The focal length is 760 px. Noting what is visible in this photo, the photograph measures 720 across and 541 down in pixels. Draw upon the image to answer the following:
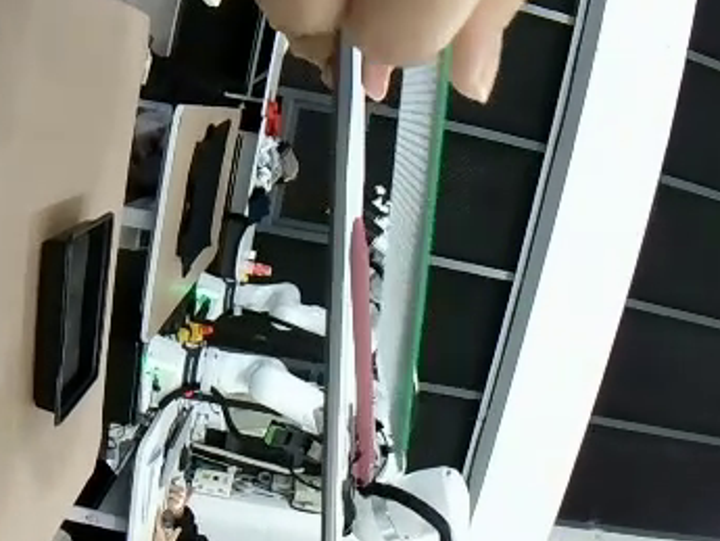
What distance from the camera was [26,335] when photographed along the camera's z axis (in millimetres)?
629

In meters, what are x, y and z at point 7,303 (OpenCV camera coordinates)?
(-0.287, 0.021, 0.570)

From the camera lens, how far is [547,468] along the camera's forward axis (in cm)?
487.7

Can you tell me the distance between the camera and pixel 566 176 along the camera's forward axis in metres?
4.39

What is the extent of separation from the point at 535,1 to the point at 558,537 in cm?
367.7

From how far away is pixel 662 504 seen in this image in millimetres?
5179

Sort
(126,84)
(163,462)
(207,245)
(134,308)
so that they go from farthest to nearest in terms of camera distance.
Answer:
(207,245) → (163,462) → (134,308) → (126,84)

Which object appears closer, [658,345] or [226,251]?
[226,251]

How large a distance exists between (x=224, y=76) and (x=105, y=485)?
116.41 inches

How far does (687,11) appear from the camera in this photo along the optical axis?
13.600ft

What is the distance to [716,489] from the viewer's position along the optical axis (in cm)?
516.5

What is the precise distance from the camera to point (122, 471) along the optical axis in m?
1.93

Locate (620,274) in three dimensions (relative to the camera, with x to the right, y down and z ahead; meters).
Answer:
(1.634, 0.002, 4.563)

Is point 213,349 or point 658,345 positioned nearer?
point 213,349

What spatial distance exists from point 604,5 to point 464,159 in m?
1.28

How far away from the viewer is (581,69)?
4312 mm

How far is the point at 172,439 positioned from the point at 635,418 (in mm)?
3712
